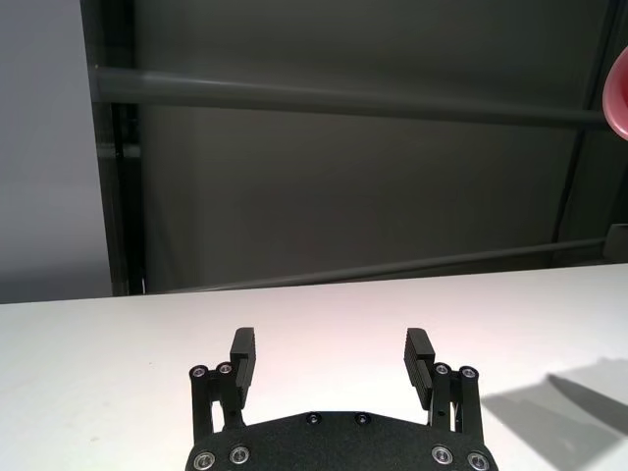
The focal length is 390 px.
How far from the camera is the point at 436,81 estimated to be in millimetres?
965

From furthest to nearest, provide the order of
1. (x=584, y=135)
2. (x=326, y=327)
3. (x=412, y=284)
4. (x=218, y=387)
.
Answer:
(x=584, y=135), (x=412, y=284), (x=326, y=327), (x=218, y=387)

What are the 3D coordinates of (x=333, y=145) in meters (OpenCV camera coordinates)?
(0.052, -0.208, 0.898)

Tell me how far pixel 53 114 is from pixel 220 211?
0.465 m

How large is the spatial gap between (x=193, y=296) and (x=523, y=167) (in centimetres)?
111.8

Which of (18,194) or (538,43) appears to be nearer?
(18,194)

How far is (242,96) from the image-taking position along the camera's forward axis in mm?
603

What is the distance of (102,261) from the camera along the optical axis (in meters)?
0.451

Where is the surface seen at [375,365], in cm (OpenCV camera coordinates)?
(5.5, 11.0, 32.4)

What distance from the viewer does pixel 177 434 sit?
0.797ft

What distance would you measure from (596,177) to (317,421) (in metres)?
1.566

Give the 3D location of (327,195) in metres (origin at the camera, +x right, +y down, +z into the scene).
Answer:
(0.040, -0.095, 0.933)

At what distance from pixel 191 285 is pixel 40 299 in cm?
44.4

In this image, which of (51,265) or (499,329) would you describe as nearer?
(499,329)

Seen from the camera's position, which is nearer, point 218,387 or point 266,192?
point 218,387

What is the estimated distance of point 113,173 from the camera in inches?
26.53

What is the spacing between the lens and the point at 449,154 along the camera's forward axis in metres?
1.046

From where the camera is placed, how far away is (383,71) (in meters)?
0.898

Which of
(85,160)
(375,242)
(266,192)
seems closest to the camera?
(85,160)

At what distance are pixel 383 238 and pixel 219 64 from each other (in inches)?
23.18

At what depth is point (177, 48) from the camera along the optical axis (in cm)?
73.8

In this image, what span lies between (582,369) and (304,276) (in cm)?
50.2

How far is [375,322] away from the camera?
0.392 metres
